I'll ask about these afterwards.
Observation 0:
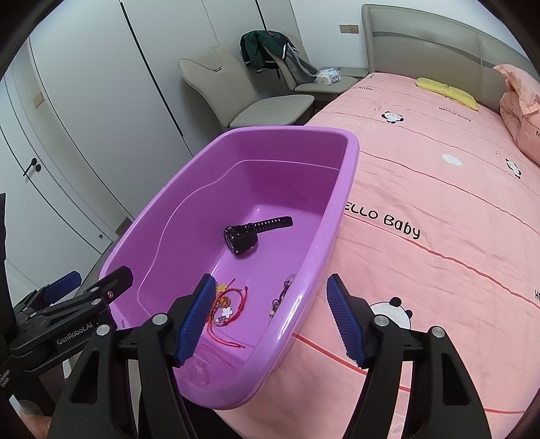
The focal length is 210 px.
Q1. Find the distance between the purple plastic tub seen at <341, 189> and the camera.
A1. 7.6 in

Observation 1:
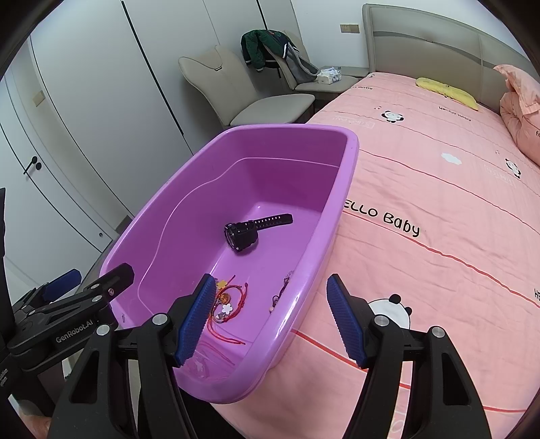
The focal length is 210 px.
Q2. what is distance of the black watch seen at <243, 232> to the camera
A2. 14.6 in

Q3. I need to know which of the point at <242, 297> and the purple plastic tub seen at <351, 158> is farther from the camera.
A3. The point at <242, 297>

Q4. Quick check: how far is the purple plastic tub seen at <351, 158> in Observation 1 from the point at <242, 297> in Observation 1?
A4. 10.7 in

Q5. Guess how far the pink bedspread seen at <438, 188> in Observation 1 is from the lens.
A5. 15.1 in

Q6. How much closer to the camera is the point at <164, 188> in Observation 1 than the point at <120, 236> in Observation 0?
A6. 43.8 in

